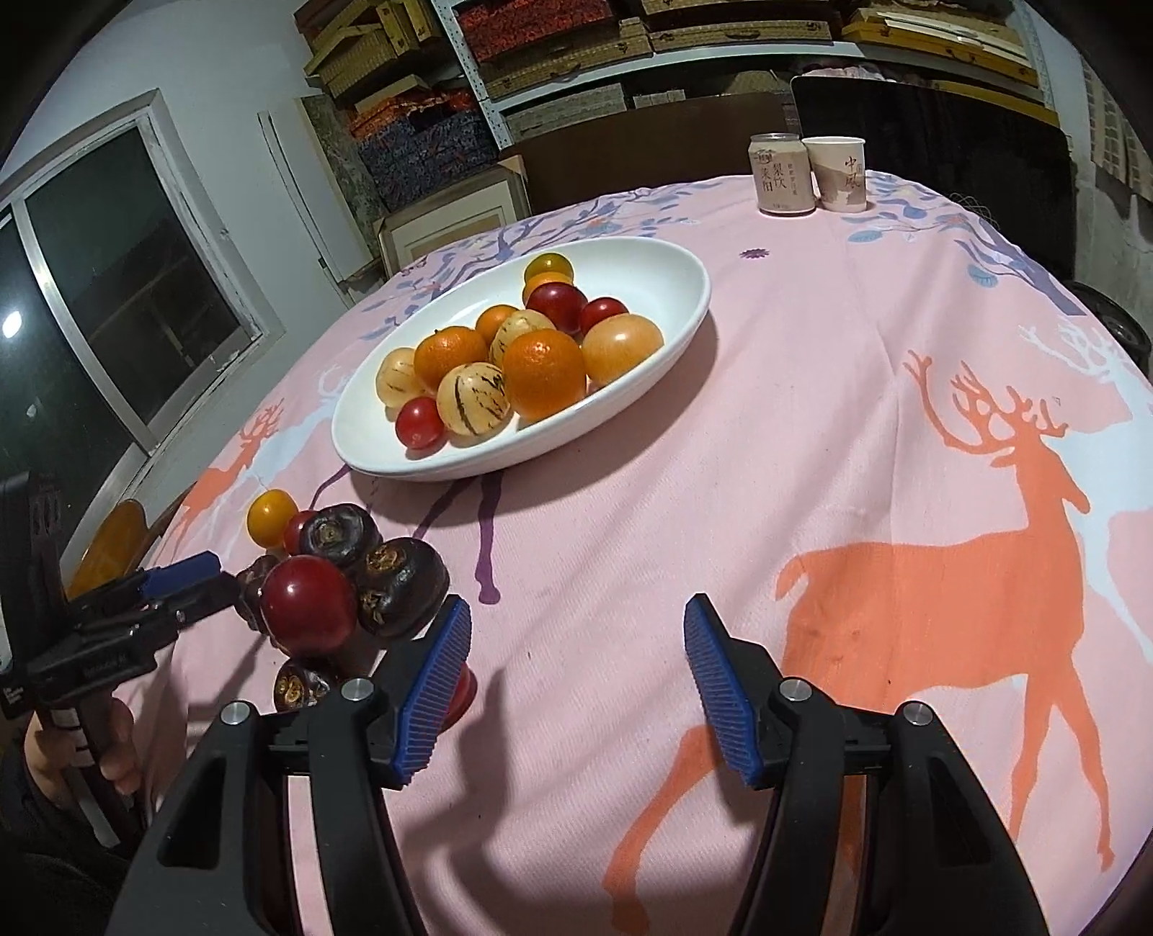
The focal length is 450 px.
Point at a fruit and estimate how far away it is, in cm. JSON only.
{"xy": [542, 362], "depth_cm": 18.6}
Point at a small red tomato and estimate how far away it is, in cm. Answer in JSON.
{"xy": [418, 420], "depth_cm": 22.5}
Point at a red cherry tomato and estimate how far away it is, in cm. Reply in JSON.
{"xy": [306, 596], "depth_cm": 13.6}
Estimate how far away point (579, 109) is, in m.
0.998
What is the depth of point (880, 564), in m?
0.123
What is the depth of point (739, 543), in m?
0.145
